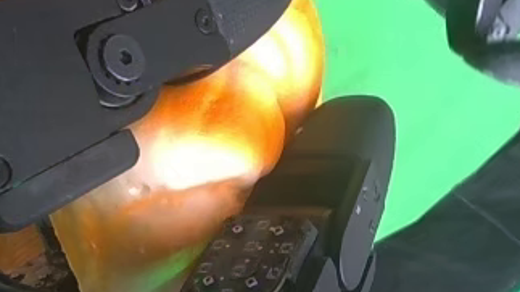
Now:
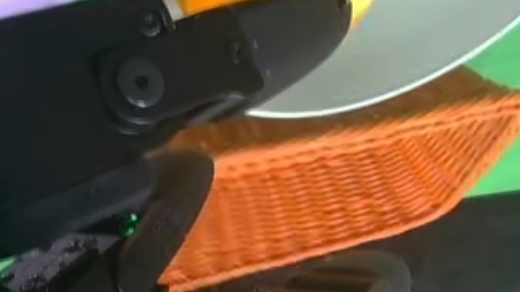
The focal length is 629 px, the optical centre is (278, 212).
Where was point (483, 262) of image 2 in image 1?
out of view
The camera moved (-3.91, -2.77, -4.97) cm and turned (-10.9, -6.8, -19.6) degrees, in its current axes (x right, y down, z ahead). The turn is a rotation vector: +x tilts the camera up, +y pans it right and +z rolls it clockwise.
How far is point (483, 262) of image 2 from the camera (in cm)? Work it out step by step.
Same point in image 1: out of view, so can't triangulate
Depth ≈ 103.8 cm
